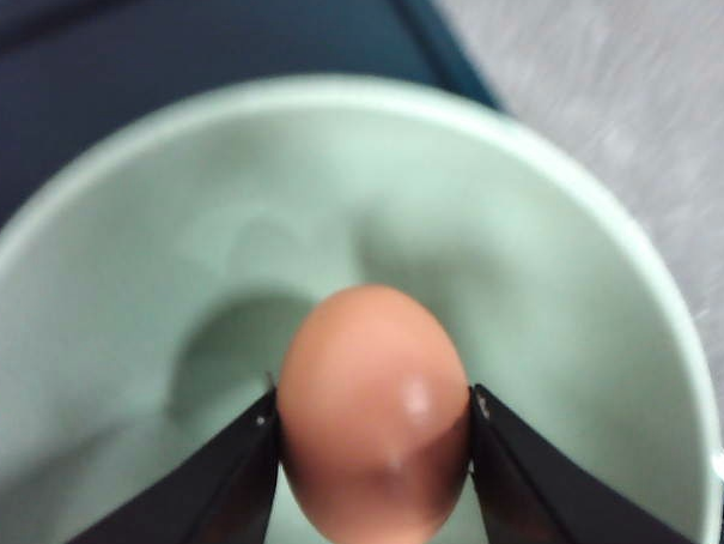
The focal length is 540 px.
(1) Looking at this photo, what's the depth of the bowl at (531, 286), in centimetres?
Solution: 12.9 centimetres
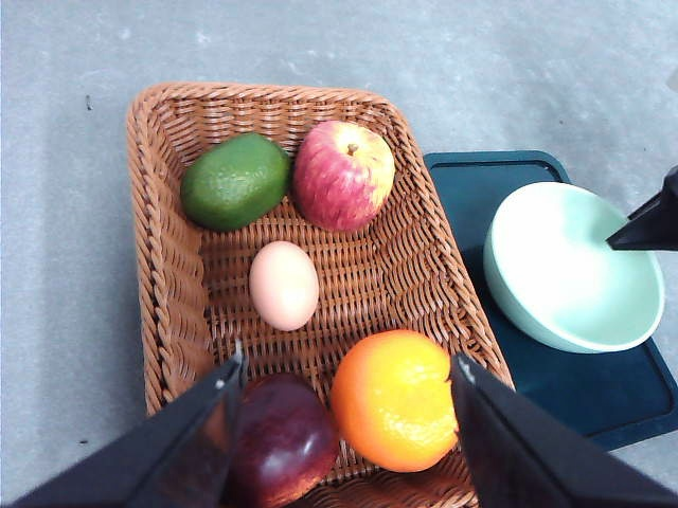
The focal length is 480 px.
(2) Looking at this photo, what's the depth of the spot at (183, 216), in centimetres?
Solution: 31.9 centimetres
